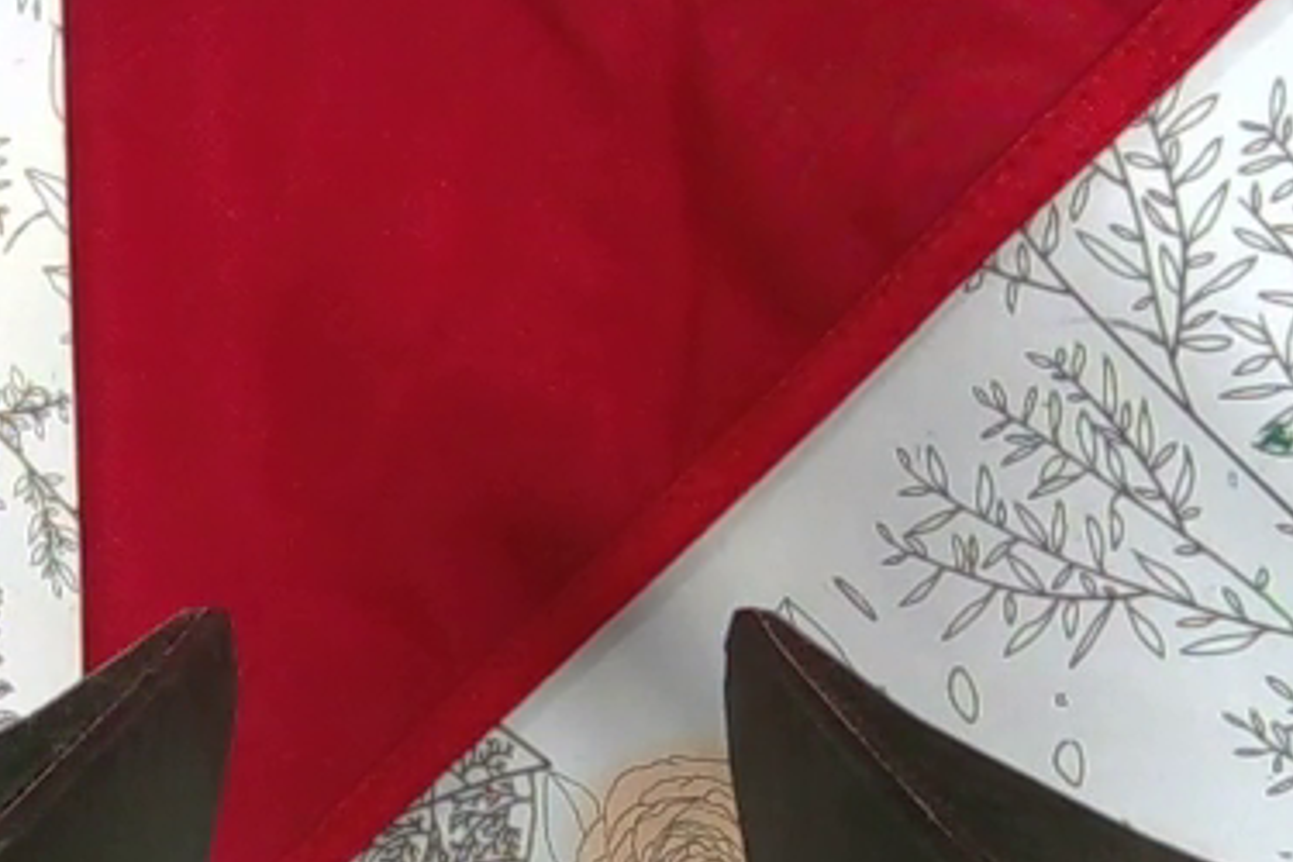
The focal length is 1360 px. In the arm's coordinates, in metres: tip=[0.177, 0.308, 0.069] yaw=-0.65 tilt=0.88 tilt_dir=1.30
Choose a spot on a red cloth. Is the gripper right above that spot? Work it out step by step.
Red cloth: pixel (598, 15)
Where the gripper would land: (627, 579)
Error right in the image ≈ -0.005 m
Error up in the image ≈ 0.081 m
Image right, in the arm's axes = (cos(yaw), sin(yaw)) = (cos(-0.65), sin(-0.65)) = (0.796, -0.605)
Image up, in the arm's axes = (-sin(yaw), cos(yaw)) = (0.605, 0.796)
Move = error right × image right + error up × image up = -0.005 × (0.796, -0.605) + 0.081 × (0.605, 0.796) = (0.045, 0.068) m
Target = tip + move = (0.177, 0.308) + (0.045, 0.068) = (0.222, 0.376) m
Length of the move = √(0.045² + 0.068²) = 0.082 m
Lined up (within 0.02 m)? 0.082 ≥ 0.02, so no
